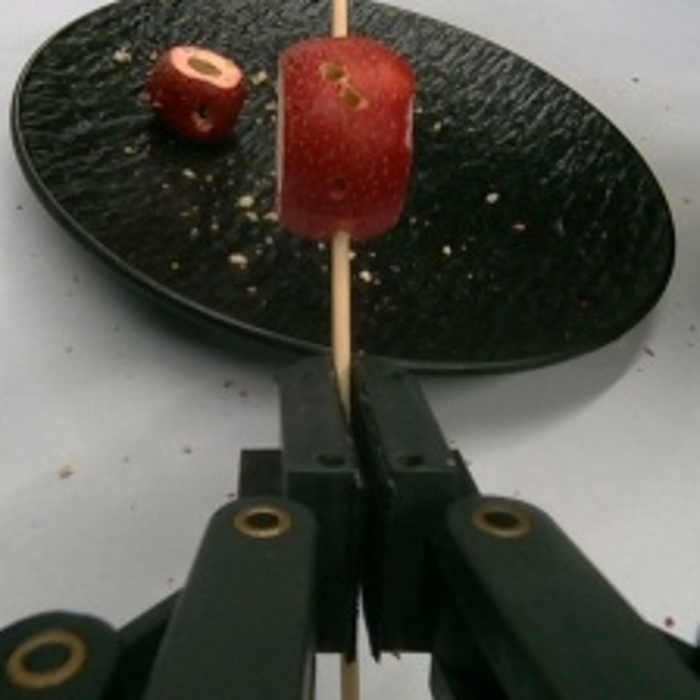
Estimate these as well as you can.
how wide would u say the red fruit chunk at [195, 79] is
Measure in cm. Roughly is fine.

3

